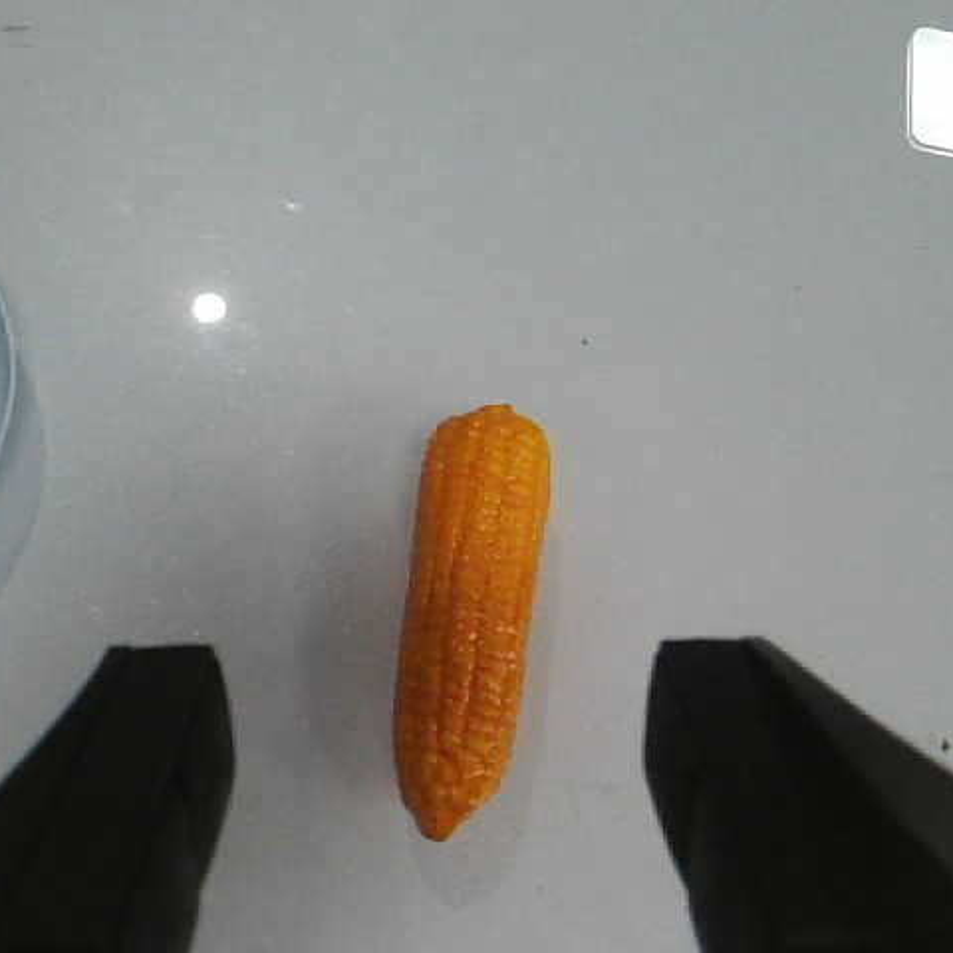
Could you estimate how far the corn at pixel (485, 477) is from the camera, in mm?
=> 311 mm.
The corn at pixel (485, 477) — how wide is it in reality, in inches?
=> 1.5 in.
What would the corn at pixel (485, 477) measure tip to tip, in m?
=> 0.136 m.
